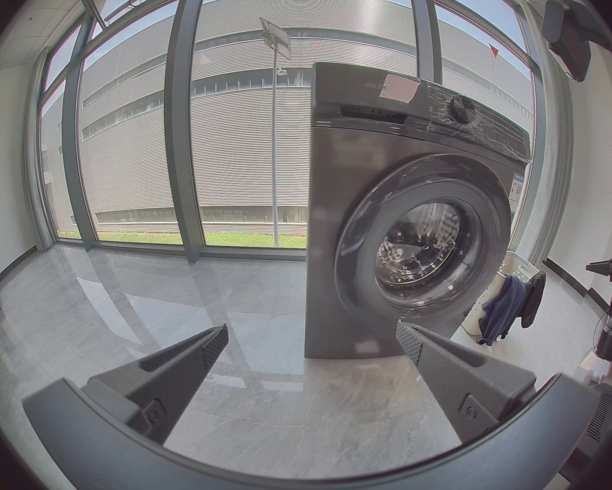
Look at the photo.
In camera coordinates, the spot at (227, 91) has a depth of 78 centimeters.
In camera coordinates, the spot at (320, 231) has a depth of 36 centimeters.
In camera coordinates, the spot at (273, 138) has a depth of 92 centimeters.
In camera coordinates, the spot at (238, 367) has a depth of 56 centimeters.
